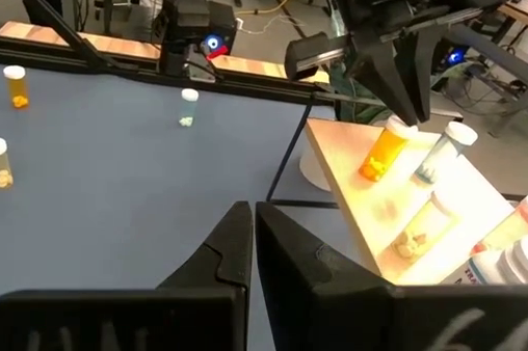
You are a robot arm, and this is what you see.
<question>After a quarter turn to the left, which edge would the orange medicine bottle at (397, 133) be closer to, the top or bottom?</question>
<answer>top</answer>
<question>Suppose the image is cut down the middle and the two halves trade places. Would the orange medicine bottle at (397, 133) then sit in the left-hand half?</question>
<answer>yes</answer>
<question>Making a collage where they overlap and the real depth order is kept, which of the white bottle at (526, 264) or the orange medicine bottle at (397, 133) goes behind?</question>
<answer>the orange medicine bottle</answer>
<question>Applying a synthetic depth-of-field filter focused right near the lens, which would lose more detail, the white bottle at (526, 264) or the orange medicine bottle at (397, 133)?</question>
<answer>the orange medicine bottle</answer>
